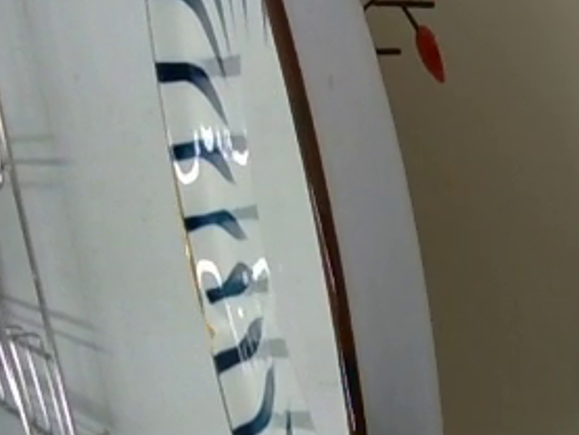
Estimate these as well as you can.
Question: Checking: how far is the surface at (x=80, y=371) from my camera right now, in inches?
Answer: 21.1 inches

Question: Please report the distance between the lens and the surface at (x=49, y=193). (Unit: inches)
Answer: 20.1 inches

Question: How far does the surface at (x=237, y=80) lie from the point of view of this shot, in inches?
Answer: 9.0 inches

